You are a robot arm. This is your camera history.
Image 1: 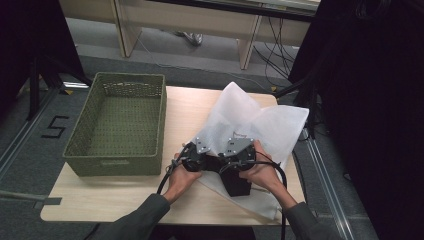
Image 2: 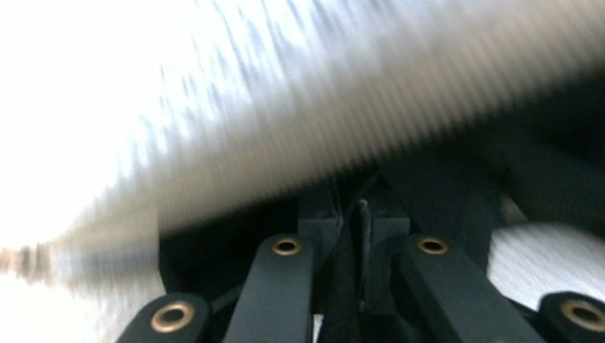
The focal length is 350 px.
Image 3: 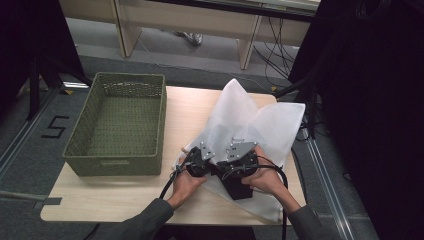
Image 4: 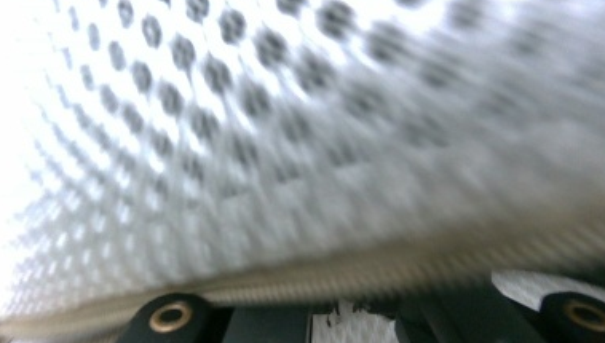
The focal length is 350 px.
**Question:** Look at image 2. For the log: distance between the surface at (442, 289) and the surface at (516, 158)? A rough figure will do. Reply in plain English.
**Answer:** The segment joining the surface at (442, 289) and the surface at (516, 158) has a length of 4 inches.

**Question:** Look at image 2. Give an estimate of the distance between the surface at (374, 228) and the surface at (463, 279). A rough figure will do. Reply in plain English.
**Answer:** The real-world distance between the surface at (374, 228) and the surface at (463, 279) is approximately 1 inch.

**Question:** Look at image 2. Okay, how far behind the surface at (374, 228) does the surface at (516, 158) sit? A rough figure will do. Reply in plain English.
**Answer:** The surface at (516, 158) is more remote from the camera than the surface at (374, 228) by 2 inches.

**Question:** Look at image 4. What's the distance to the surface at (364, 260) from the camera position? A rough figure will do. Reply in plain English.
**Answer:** The surface at (364, 260) has a depth from the camera of 3 inches.

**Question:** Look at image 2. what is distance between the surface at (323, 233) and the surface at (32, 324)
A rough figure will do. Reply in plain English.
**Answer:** The surface at (32, 324) lies at a distance from the surface at (323, 233) of about 4 inches.

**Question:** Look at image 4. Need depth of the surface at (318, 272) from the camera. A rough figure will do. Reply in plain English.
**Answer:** The surface at (318, 272) has a depth from the camera of 3 inches.

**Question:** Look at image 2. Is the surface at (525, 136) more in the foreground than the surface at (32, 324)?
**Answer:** no

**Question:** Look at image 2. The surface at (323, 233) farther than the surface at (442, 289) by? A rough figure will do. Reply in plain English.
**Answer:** Relative to the camera, the surface at (323, 233) is deeper than the surface at (442, 289) by 1 inch.

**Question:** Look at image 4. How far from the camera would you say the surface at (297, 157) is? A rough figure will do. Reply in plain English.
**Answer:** In camera coordinates, the surface at (297, 157) has a depth of 3 inches.

